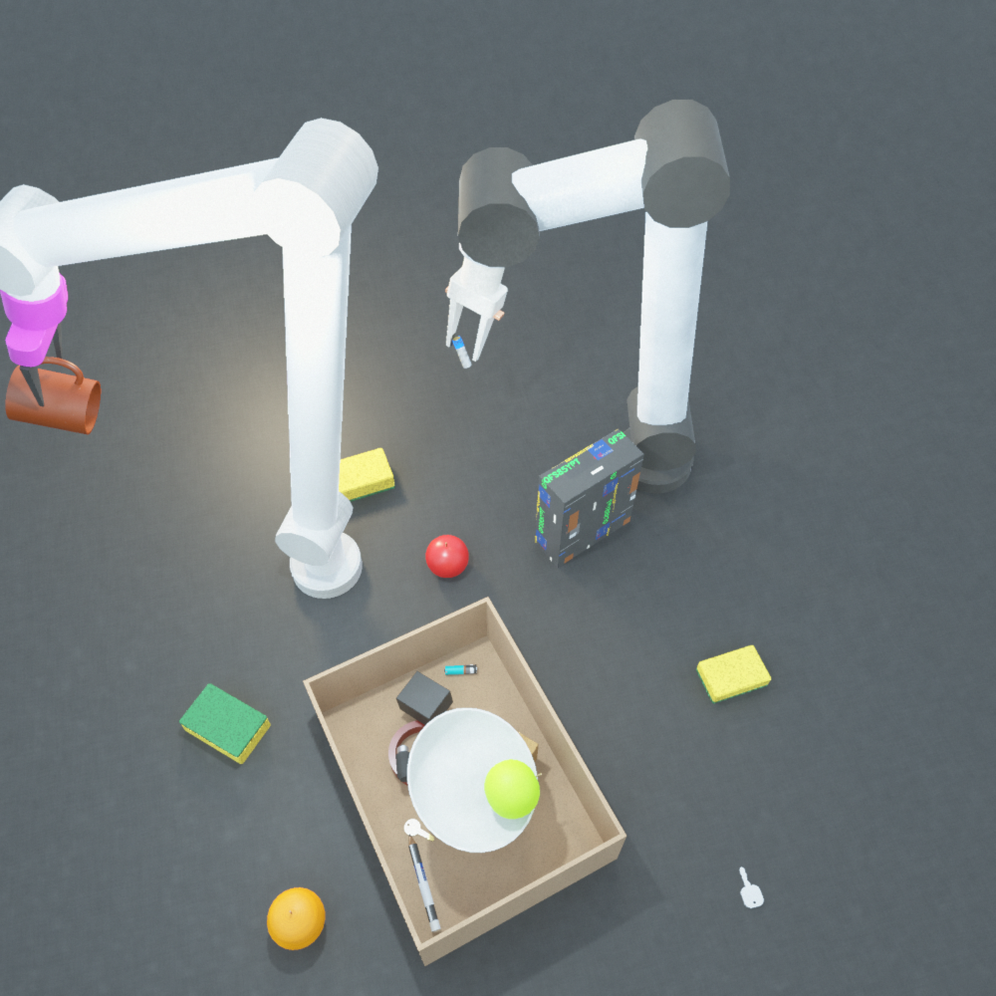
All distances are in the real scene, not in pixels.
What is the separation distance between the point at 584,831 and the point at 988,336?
131.7 centimetres

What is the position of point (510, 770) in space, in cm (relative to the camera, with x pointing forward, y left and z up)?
(125.1, -1.7, -36.3)

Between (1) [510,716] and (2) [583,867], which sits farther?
(1) [510,716]

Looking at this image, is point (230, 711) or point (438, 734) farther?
point (230, 711)

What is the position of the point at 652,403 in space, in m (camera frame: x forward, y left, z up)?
(1.533, -0.253, 0.154)

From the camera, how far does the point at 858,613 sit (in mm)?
1552

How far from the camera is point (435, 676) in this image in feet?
4.866

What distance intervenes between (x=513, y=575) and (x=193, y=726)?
1.832ft

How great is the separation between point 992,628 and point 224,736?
48.53 inches

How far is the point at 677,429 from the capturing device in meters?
1.564

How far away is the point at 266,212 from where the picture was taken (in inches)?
35.27

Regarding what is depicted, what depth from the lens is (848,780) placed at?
4.574 ft

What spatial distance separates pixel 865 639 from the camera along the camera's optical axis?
1524mm

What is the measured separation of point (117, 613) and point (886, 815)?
1.240 meters

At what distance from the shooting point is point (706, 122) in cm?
117.3

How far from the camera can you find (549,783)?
138.8 cm

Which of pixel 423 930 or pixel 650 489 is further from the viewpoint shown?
pixel 650 489

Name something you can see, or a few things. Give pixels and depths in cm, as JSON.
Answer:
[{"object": "mug", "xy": [57, 399], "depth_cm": 138.0}, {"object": "box", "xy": [423, 698], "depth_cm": 139.4}]
